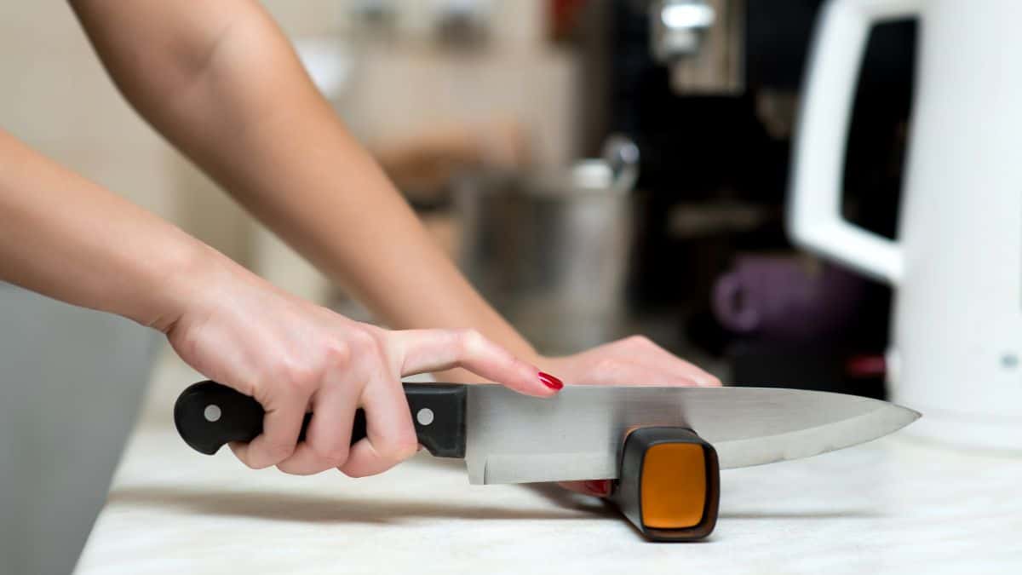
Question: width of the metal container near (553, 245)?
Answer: roughly 14.6cm

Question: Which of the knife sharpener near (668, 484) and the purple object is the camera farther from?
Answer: the purple object

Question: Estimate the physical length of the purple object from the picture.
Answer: roughly 10.0cm

